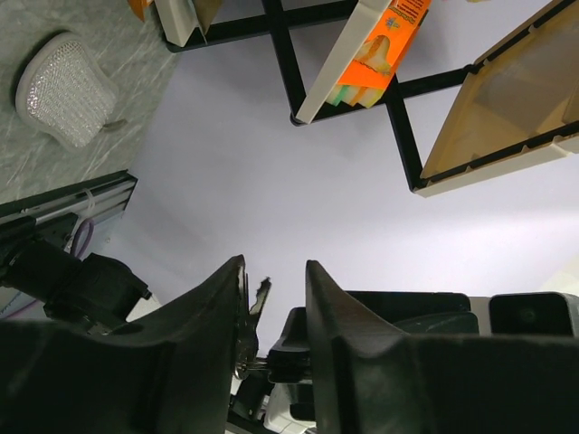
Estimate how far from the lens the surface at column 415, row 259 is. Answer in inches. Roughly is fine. 29 inches
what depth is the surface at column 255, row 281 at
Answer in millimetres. 757 millimetres
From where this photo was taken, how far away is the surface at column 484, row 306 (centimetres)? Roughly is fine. 21 centimetres
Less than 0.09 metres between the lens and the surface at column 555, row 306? Nope
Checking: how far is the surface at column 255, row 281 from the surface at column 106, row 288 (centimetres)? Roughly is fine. 38 centimetres
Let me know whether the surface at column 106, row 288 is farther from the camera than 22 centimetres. Yep
